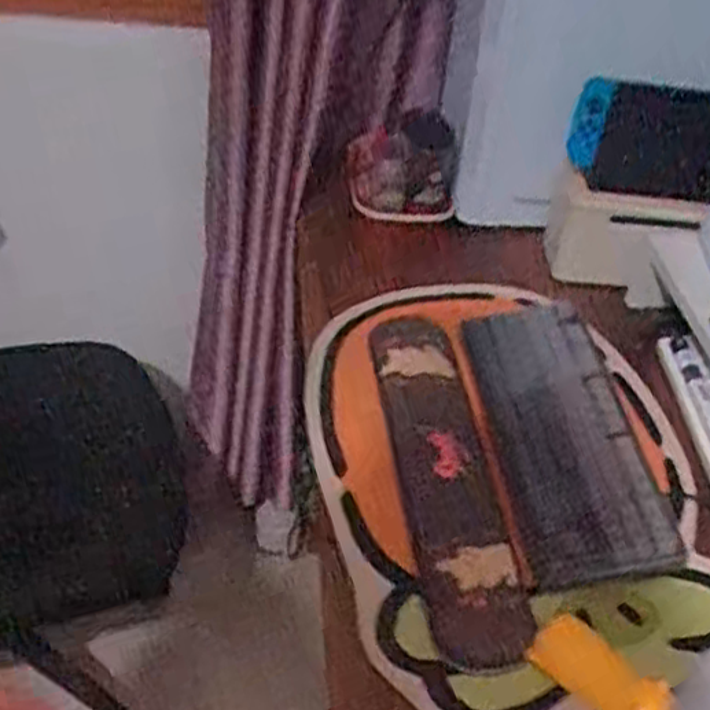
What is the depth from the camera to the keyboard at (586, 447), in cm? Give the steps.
Edges: (532, 305), (611, 579)
True size across the view ≈ 28.0 cm
Apparent size = √((611 - 532)² + (579 - 305)²) = 285 px
Focal length ≈ 910 px
Distance = focal length · true size / apparent size = 910 · 28.0 / 285 = 89.4 cm
